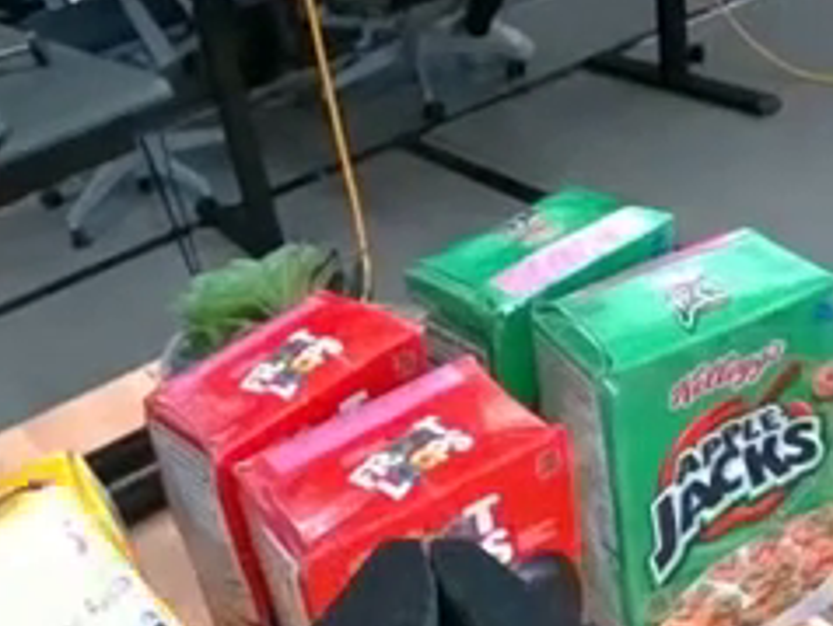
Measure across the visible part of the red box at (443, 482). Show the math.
True span ≈ 7.7 cm
Edges: (254, 531), (569, 451)
Span in the image = √((569 - 254)² + (531 - 451)²) = 325 px
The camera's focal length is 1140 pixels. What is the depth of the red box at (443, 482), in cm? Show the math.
Distance from the camera = focal length × true span / span in the image = 1140 × 7.7 / 325 = 27.0 cm
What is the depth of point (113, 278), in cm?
306.5
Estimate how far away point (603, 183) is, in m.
2.993
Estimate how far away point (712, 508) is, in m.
0.315
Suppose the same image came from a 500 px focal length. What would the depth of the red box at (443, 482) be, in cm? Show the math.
Distance from the camera = focal length × true span / span in the image = 500 × 7.7 / 325 = 11.8 cm
